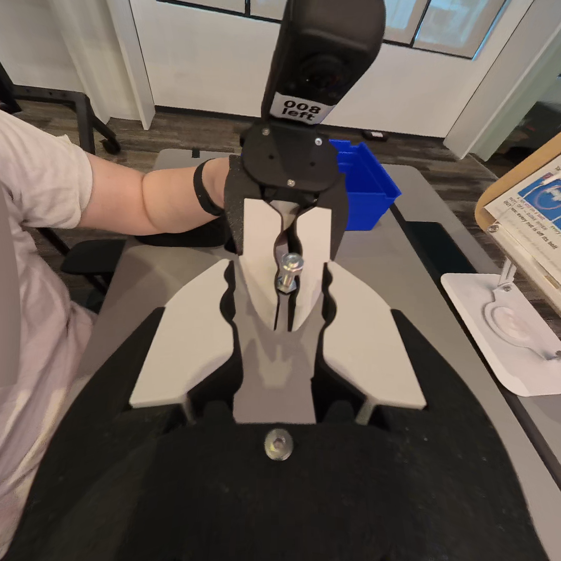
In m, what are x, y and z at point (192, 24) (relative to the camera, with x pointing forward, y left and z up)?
(1.928, 0.724, 2.100)

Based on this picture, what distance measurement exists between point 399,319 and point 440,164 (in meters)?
3.304

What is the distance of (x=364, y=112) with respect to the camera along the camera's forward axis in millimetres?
2607

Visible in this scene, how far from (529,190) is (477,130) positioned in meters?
3.237

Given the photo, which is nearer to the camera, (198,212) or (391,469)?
(391,469)

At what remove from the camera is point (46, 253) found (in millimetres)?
1256

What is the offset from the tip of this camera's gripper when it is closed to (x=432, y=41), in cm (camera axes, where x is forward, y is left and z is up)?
(210.2, -145.1, 227.4)

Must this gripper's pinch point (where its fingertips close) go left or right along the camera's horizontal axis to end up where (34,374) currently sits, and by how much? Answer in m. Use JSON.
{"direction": "left", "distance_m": 0.279}

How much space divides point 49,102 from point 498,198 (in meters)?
2.021

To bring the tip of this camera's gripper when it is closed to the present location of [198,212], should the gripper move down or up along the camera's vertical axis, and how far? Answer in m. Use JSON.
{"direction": "up", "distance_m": 0.090}

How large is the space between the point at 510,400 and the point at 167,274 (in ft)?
1.834

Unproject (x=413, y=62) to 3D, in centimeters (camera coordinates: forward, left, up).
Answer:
(231.7, -131.3, 214.1)

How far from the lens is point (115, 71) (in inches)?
76.23

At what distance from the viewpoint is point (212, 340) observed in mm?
76

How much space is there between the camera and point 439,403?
0.198 feet

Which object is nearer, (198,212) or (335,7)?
(335,7)

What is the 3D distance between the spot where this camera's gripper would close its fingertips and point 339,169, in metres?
0.560

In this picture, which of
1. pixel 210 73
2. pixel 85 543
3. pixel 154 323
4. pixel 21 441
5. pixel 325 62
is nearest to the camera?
pixel 85 543

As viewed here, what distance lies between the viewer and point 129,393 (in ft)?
0.201

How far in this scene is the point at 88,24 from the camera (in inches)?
67.57

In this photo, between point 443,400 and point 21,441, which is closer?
point 443,400

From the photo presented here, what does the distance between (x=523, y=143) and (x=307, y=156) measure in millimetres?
4123

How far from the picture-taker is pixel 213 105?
2.384 meters

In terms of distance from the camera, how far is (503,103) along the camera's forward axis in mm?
2321

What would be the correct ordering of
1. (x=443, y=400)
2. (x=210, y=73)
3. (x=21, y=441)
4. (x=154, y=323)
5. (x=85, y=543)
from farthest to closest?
1. (x=210, y=73)
2. (x=21, y=441)
3. (x=154, y=323)
4. (x=443, y=400)
5. (x=85, y=543)

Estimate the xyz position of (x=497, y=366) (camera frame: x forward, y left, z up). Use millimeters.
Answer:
(366, -337, -134)

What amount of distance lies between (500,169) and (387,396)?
3892 mm
